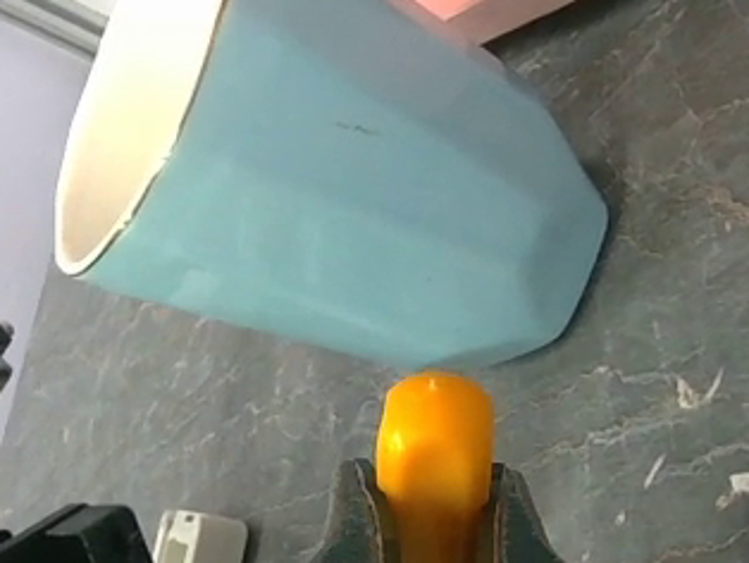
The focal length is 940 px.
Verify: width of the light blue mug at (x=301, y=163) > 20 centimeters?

No

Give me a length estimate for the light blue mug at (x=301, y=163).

12.5 centimeters end to end.

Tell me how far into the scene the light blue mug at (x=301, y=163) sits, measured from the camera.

The depth is 16.7 centimeters.

